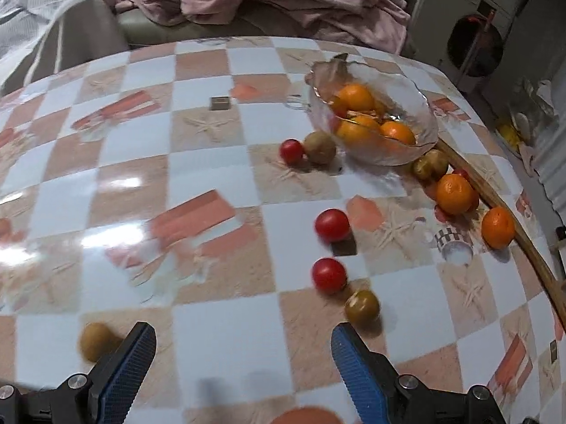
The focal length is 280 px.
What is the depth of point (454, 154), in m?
0.223
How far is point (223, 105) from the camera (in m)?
0.245
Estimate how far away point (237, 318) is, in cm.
16.4
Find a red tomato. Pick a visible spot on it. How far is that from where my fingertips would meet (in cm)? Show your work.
Where the fingertips would meet: pixel (242, 323), depth ≈ 13.1 cm
Red tomato: pixel (333, 222), depth ≈ 17.2 cm
Ahead = object depth − fingertip depth = 17.2 − 13.1 = 4.1 cm
Right of the fingertips ≈ 5.9 cm
Down from the fingertips ≈ -5.4 cm
Total distance = √(ahead² + right² + down²) = √(4.1² + 5.9² + (-5.4)²) = 9.0 cm
